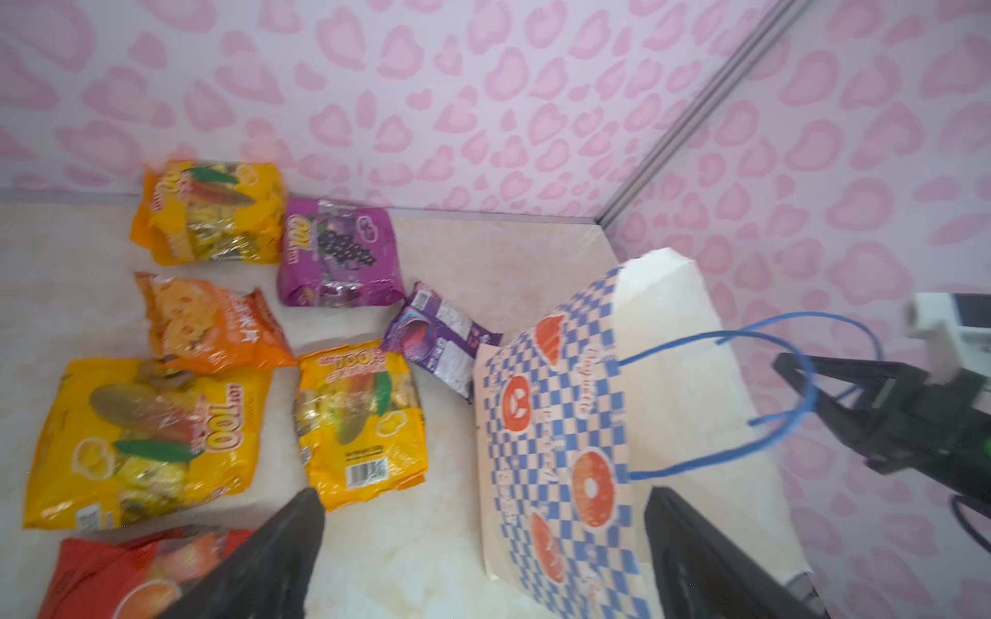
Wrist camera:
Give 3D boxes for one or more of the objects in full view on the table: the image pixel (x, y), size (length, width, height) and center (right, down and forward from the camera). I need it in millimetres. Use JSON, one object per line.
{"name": "yellow mango snack packet", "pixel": [202, 326], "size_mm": [109, 109, 99], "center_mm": [-303, 23, 379]}
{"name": "yellow mango snack packet", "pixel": [191, 211], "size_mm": [160, 125, 63], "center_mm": [-373, -117, 455]}
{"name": "small dark purple packet", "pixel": [335, 254], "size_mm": [154, 133, 69], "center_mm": [-221, -65, 497]}

